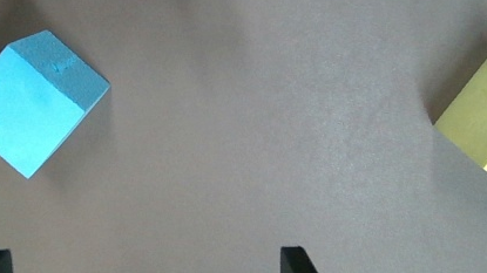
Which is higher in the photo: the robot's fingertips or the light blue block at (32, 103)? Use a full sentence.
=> In the photo, the light blue block at (32, 103) appears higher than the robot's fingertips.
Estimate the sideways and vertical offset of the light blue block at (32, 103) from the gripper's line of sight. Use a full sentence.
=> To face the light blue block at (32, 103) head-on, the hand should translate 7.1cm left and 4.0cm up.
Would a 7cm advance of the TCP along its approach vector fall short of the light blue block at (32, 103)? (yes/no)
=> yes
